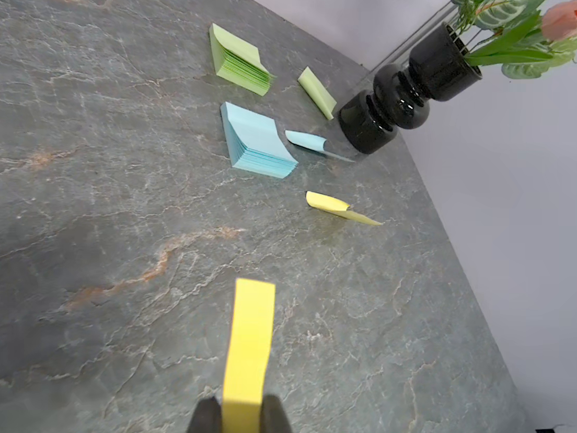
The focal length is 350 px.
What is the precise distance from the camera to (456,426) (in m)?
0.46

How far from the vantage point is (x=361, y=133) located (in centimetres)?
58.5

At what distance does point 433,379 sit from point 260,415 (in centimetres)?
44.1

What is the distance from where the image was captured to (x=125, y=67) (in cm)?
32.2

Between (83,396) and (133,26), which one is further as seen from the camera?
(133,26)

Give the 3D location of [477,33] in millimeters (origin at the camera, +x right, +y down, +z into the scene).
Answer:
(258, -242, 550)

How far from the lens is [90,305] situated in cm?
21.4

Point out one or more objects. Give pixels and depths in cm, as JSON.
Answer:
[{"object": "grey marbled tabletop", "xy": [49, 191], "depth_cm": 22.4}]

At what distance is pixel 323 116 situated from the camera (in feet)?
1.89

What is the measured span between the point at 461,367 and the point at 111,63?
0.57 meters

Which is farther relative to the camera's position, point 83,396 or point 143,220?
point 143,220

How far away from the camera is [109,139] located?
0.28m

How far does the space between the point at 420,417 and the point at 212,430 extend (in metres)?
0.40

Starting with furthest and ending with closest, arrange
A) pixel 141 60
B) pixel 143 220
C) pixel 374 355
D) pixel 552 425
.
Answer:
pixel 552 425 > pixel 374 355 > pixel 141 60 > pixel 143 220

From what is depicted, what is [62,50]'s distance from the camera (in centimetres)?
27.9

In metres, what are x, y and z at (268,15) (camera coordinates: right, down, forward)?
(-0.039, -0.318, 0.600)

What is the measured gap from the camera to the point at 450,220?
73.8cm

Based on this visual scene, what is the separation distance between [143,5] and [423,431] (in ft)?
1.77
